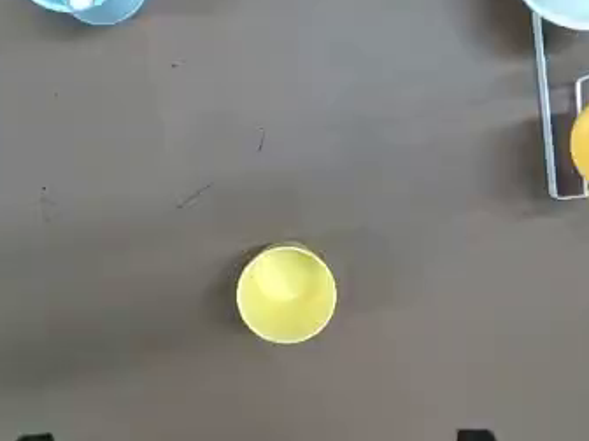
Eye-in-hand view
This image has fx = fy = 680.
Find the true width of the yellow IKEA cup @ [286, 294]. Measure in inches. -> Just about 3.2 in.
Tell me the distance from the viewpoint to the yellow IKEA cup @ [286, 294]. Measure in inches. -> 22.4 in.
